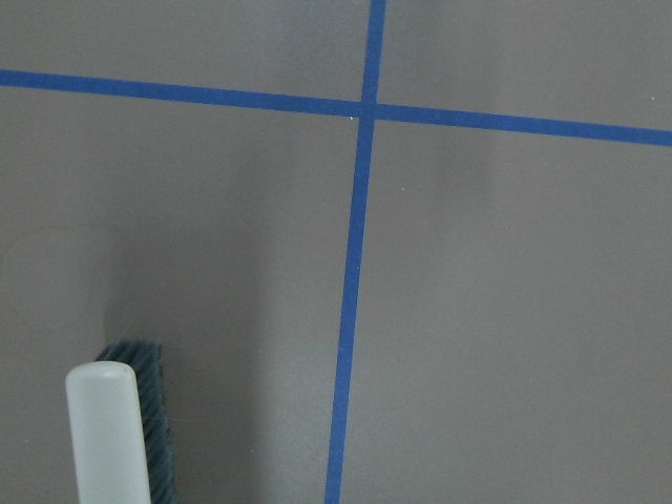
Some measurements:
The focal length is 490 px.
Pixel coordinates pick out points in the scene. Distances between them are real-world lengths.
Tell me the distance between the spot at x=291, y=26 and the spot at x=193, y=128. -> ~90 millimeters
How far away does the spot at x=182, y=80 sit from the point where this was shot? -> ~310 millimeters
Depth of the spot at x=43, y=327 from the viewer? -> ~317 millimeters
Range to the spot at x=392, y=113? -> ~314 millimeters
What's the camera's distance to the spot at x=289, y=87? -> ~311 millimeters
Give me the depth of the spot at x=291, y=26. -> ~309 millimeters
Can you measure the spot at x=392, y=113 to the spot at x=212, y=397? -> ~220 millimeters
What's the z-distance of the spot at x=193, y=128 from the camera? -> ~312 millimeters
